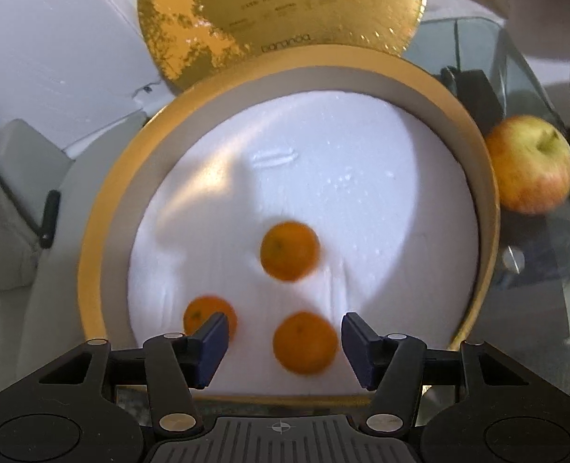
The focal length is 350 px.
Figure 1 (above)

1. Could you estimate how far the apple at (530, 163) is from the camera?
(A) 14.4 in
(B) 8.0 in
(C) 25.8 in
(B) 8.0 in
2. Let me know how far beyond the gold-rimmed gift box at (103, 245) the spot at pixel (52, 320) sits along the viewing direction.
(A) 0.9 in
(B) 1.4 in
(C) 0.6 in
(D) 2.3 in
(D) 2.3 in
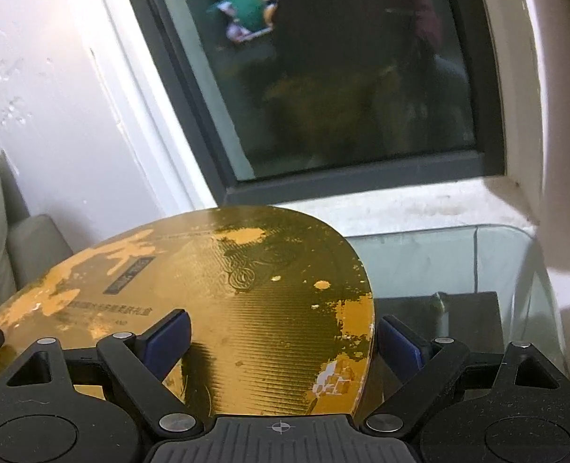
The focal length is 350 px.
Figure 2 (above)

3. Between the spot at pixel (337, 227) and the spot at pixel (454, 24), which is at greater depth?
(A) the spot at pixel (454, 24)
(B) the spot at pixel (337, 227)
(B) the spot at pixel (337, 227)
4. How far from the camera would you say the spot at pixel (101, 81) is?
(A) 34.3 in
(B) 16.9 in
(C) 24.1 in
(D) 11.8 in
(B) 16.9 in
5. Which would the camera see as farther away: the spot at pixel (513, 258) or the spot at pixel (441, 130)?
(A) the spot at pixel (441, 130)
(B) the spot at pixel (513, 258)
(A) the spot at pixel (441, 130)
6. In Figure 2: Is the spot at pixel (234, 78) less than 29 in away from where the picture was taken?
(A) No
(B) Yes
(B) Yes
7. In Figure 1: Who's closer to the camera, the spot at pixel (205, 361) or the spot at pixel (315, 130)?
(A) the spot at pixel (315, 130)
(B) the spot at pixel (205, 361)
(B) the spot at pixel (205, 361)
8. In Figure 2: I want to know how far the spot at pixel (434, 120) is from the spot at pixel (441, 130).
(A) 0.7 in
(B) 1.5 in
(A) 0.7 in
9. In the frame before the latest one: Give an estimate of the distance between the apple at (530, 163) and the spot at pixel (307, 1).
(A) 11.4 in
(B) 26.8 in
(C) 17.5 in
(A) 11.4 in
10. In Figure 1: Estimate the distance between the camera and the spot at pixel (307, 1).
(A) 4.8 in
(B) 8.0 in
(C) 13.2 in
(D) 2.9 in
(C) 13.2 in
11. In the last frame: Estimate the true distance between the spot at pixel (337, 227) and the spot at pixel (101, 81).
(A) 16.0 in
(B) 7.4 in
(A) 16.0 in
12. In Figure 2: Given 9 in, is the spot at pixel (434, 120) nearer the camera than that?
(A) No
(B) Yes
(A) No
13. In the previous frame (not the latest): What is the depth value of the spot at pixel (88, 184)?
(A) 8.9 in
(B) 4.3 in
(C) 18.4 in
(C) 18.4 in
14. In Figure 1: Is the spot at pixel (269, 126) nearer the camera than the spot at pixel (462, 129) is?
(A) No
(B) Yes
(A) No
